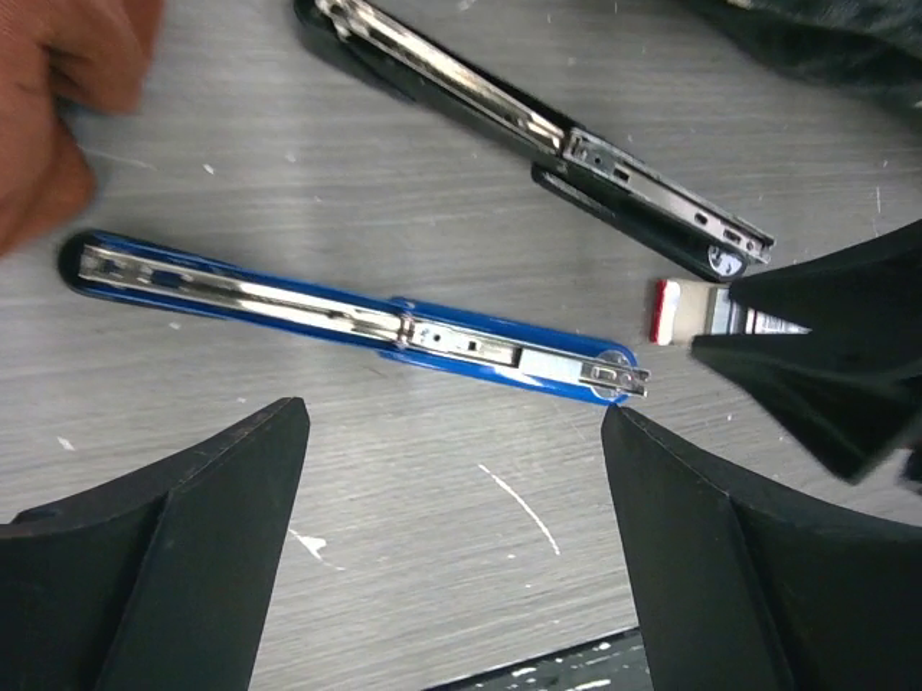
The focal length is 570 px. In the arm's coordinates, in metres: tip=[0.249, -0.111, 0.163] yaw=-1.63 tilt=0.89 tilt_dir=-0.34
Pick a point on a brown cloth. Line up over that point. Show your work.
Brown cloth: pixel (81, 51)
Spot straight below the gripper: (363, 368)
Gap right in the picture ≈ -0.102 m
Gap up in the picture ≈ 0.107 m
Picture right, in the arm's axes = (cos(yaw), sin(yaw)) = (cos(-1.63), sin(-1.63)) = (-0.059, -0.998)
Picture up, in the arm's axes = (-sin(yaw), cos(yaw)) = (0.998, -0.059)
Move = gap right · picture right + gap up · picture up = -0.102 · (-0.059, -0.998) + 0.107 · (0.998, -0.059) = (0.113, 0.095) m
Goal = tip + move = (0.249, -0.111) + (0.113, 0.095) = (0.362, -0.016) m
Distance to move = √(0.113² + 0.095²) = 0.148 m
Lined up to begin with (within 0.02 m)? 0.148 ≥ 0.02, so no
